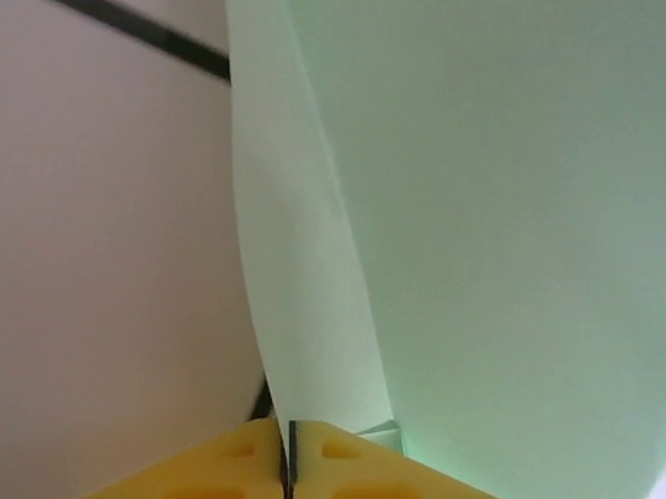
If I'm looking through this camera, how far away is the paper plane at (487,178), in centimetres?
11.4 centimetres
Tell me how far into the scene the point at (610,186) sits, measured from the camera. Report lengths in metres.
0.130 metres
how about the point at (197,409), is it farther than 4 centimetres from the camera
yep
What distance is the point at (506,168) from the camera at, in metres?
0.116 metres
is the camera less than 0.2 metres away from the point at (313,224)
yep
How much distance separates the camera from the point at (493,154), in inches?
4.5 inches
